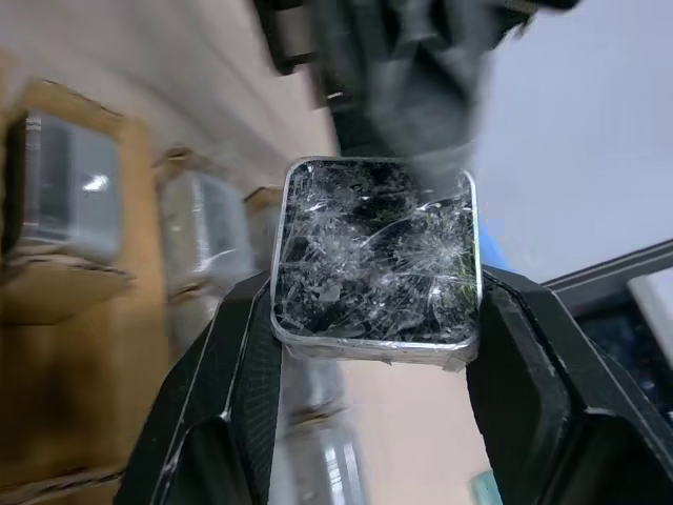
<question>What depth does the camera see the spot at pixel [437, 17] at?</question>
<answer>68 mm</answer>
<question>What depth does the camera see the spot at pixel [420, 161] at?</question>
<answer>82 mm</answer>
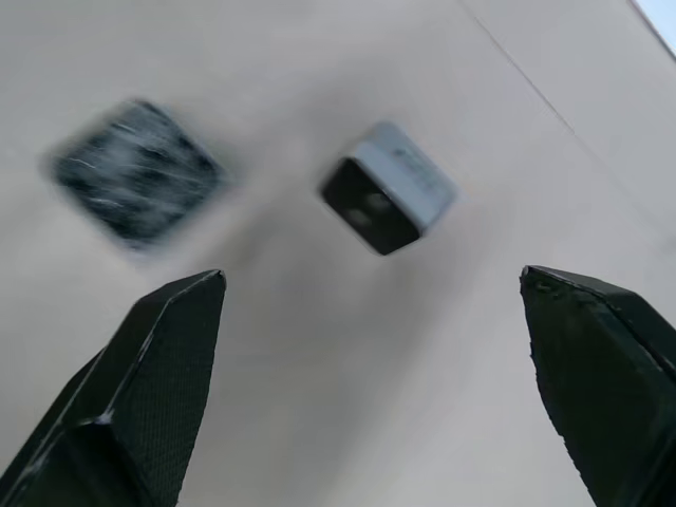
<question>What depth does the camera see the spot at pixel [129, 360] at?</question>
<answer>61 mm</answer>
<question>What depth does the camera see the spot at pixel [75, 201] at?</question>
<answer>121 mm</answer>
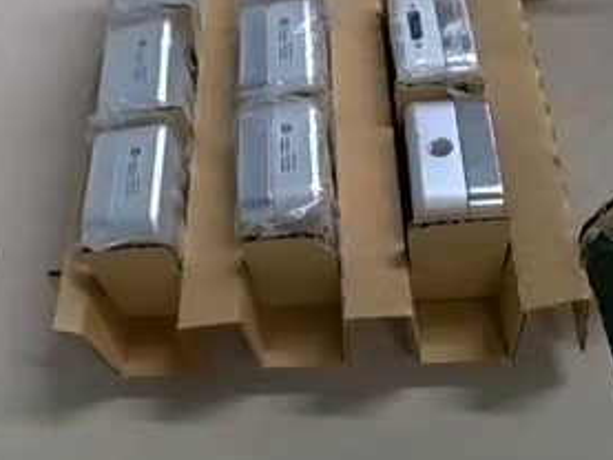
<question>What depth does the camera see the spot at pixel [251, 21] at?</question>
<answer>274 mm</answer>
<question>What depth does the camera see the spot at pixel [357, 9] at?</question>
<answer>283 mm</answer>
